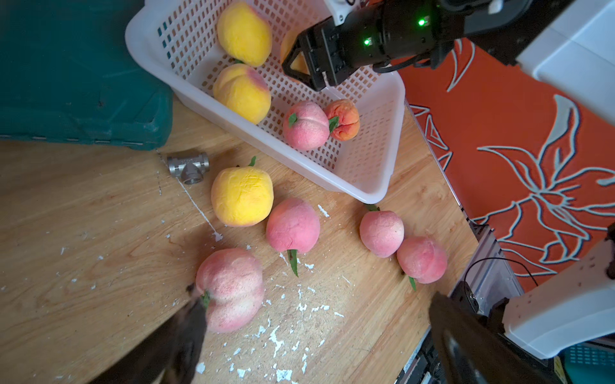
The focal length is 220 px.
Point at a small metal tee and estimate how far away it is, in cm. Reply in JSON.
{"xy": [188, 168], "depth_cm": 26.9}
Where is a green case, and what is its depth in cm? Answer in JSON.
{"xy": [77, 73], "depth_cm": 21.5}
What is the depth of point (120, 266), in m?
0.22
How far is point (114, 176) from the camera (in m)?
0.23
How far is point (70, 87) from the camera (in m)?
0.21
